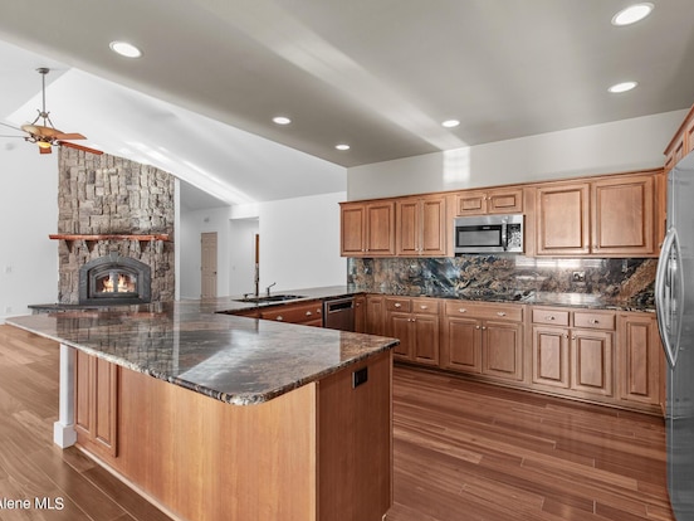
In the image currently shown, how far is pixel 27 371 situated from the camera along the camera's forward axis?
172 inches

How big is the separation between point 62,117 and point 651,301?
9.39m

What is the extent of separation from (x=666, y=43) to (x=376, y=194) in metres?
3.38

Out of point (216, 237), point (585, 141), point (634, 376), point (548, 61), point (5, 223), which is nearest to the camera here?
point (548, 61)

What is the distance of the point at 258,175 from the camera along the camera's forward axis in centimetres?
807

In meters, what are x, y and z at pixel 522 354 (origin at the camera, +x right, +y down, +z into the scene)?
(1.71, 0.91, 3.80)

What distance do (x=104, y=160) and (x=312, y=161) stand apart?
482cm

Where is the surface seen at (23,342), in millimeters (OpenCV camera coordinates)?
(-4971, 1263, 5816)

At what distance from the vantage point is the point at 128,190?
27.9 feet

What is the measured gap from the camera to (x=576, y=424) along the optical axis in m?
3.07

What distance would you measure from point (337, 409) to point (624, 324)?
296cm

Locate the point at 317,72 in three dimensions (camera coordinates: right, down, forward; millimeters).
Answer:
(-210, -1325, 2705)

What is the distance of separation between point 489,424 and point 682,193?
2048 millimetres

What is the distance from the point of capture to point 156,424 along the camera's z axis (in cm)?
195

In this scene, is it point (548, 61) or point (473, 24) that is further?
point (548, 61)

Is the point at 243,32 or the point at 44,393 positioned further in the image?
the point at 44,393

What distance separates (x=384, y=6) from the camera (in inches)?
78.7

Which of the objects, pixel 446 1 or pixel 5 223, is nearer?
pixel 446 1

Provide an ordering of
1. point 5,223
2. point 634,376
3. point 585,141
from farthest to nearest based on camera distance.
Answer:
point 5,223 > point 585,141 > point 634,376

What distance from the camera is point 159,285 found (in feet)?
28.8

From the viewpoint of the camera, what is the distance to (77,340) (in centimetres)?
185

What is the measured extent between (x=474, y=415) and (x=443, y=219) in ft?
7.19

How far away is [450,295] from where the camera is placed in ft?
15.0
